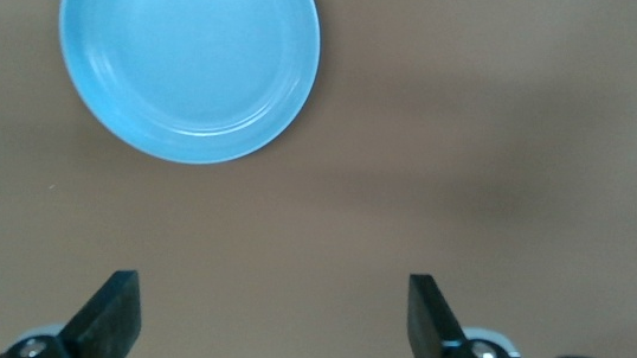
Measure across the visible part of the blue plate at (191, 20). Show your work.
Physical size ≈ 20.1 cm
Edge pixels: (60, 32), (319, 32)
Size in the image = 319 - 60 = 259 px
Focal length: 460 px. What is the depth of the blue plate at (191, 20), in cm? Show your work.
Distance from the camera = focal length × physical size / size in the image = 460 × 20.1 / 259 = 35.7 cm
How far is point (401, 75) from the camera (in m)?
0.381
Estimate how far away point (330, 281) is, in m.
0.435
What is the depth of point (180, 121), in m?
0.389
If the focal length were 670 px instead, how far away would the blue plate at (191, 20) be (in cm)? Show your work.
Distance from the camera = focal length × physical size / size in the image = 670 × 20.1 / 259 = 52.0 cm
